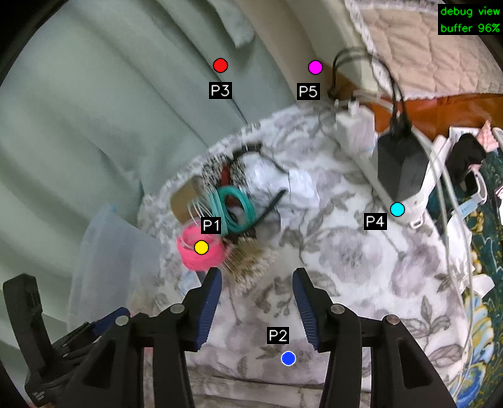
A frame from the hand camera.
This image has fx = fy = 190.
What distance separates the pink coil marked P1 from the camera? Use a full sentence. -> The distance between the lens and the pink coil marked P1 is 23.9 cm.
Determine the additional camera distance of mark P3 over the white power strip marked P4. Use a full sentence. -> Along the optical axis, mark P3 lies beyond the white power strip marked P4 by 10.9 cm.
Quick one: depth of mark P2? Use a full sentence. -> The estimated depth of mark P2 from the camera is 16.6 cm.
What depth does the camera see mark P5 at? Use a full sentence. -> As far as I can tell, mark P5 is 28.5 cm from the camera.
